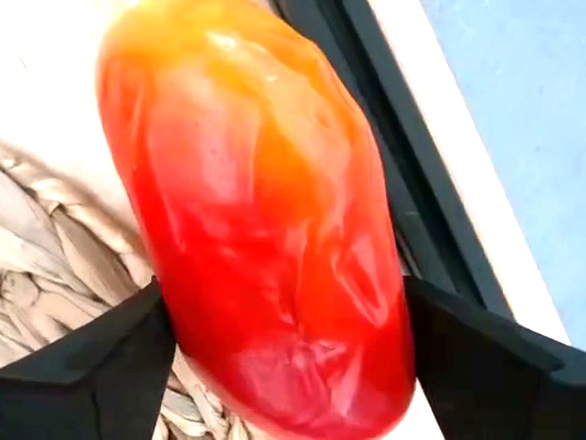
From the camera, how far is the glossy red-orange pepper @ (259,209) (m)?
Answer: 0.075 m.
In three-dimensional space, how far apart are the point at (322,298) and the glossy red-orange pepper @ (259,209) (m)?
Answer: 0.022 m.
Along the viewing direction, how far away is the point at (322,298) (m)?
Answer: 0.079 m.
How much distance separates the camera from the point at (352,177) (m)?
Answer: 0.079 m.
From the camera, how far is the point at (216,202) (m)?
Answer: 0.075 m.
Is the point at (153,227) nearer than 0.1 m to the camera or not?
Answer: Yes.
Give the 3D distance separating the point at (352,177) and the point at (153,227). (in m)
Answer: 0.041 m.
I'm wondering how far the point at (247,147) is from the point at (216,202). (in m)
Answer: 0.012 m.
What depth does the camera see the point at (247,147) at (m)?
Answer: 0.073 m.
